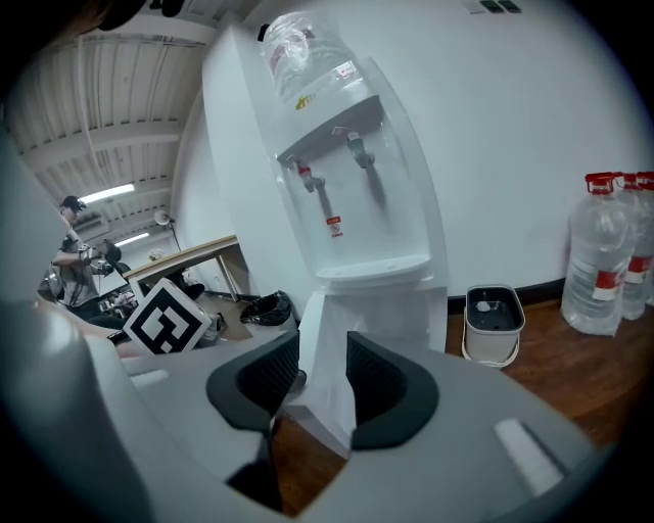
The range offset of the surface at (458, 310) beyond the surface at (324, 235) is 0.163 metres.
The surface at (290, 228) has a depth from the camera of 0.601 metres.
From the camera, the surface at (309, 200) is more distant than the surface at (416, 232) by 0.091 metres.
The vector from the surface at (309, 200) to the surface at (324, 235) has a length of 0.084 metres.
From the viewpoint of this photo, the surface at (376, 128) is 0.206 metres away.
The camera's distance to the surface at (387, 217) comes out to 0.261 metres.
